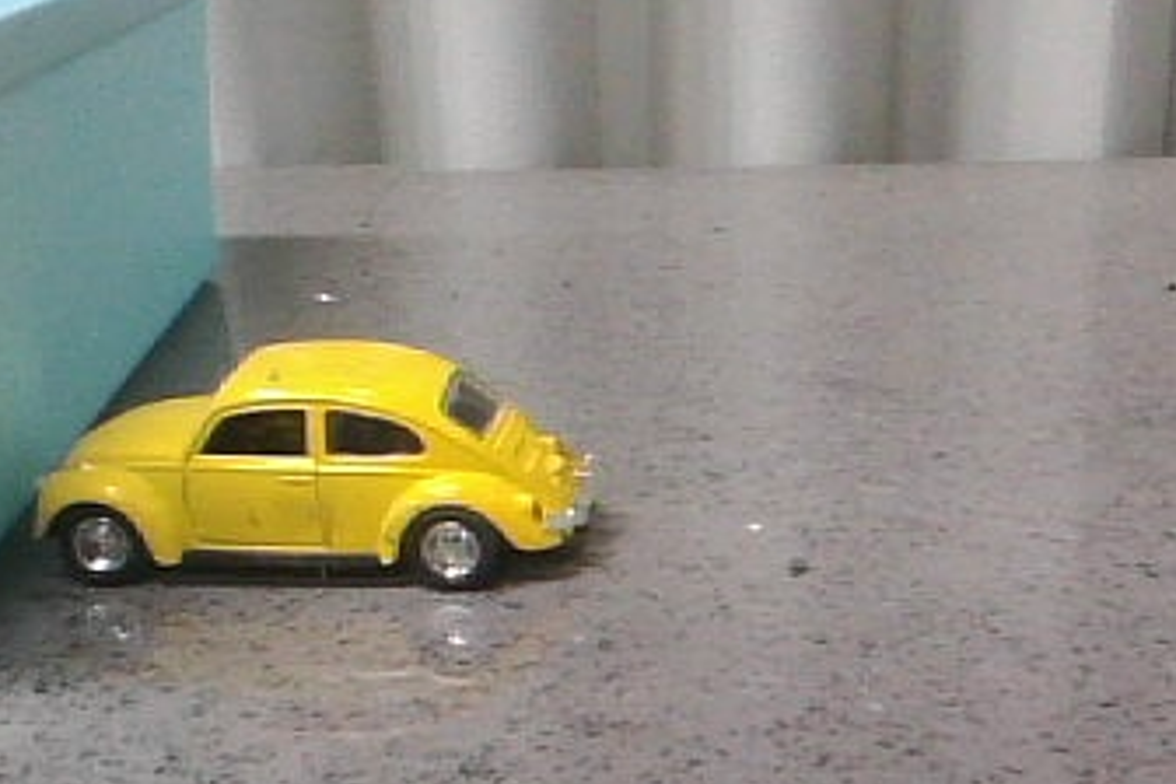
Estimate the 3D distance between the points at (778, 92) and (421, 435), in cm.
43.1
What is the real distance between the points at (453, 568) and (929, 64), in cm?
53.3
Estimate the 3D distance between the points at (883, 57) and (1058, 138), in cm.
11.3
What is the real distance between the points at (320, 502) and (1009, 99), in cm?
49.3
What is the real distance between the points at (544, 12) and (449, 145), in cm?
6.8
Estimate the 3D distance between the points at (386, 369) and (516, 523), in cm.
3.9
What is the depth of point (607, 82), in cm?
76.7
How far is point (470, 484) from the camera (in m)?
0.33
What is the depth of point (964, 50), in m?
0.75
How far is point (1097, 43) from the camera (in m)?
0.70
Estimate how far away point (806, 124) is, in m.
0.72
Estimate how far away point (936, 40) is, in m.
0.77
